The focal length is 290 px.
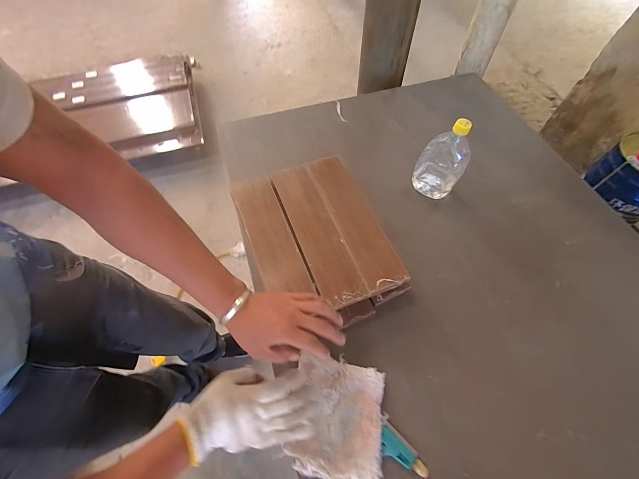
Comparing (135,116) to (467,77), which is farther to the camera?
(135,116)

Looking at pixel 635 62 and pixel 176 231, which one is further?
pixel 635 62

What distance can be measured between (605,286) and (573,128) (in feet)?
4.12

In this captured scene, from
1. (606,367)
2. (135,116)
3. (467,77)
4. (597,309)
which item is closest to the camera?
(606,367)

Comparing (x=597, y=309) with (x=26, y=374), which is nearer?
(x=26, y=374)

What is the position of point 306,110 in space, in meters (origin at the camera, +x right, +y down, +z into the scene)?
(-0.038, -0.387, 0.864)

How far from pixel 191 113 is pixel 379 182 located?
1.31 m

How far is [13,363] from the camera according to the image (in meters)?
0.36

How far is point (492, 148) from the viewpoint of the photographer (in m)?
0.75

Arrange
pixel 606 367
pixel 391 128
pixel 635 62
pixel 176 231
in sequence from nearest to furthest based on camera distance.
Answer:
pixel 176 231 → pixel 606 367 → pixel 391 128 → pixel 635 62

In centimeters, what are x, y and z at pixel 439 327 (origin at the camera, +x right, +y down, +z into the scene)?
(23.5, 17.1, 56.5)

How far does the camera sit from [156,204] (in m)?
0.38

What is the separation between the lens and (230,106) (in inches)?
76.28

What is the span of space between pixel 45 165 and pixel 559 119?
2013 mm

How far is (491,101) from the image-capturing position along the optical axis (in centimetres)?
81.7

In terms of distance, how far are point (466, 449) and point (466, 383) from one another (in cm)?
9.7

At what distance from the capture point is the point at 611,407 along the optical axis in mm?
489

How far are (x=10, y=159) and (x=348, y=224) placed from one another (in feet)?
1.53

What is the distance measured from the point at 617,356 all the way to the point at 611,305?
104 millimetres

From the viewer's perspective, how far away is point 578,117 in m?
1.41

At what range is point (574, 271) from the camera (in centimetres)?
61.1

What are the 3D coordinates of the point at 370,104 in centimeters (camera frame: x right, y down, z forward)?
(15.2, -40.2, 86.2)

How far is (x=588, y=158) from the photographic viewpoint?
1.43m
